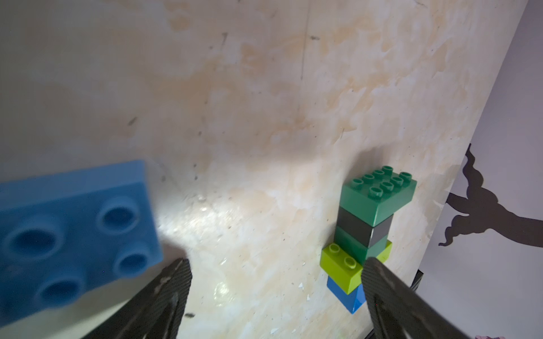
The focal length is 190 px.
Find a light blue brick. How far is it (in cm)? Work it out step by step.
Location: (74, 235)
Edges: (61, 173), (81, 294)
Size in the image = sqrt((81 - 61)**2 + (294 - 173)**2) = 123 px
Real size ~ 3.5 cm
Depth = focal length * real size / size in the image = 190 * 3.5 / 123 = 5.4 cm
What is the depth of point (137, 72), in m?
0.063
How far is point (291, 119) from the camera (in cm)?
10.7
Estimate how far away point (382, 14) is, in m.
0.123
